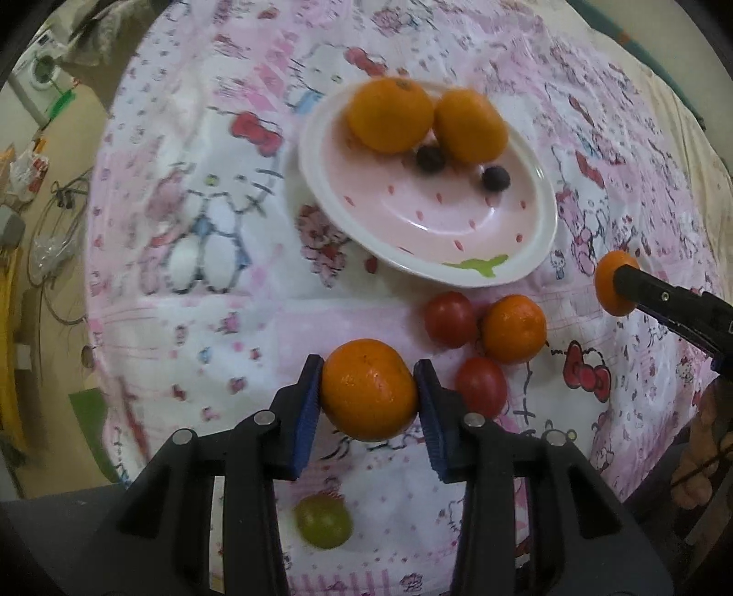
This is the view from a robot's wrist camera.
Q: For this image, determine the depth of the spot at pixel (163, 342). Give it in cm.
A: 12.3 cm
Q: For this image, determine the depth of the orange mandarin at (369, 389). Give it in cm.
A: 9.4 cm
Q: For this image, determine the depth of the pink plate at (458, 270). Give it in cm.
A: 15.8 cm
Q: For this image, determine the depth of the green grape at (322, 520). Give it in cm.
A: 10.4 cm
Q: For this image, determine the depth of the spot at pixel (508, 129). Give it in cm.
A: 20.3 cm
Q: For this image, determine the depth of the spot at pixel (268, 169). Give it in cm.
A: 16.0 cm
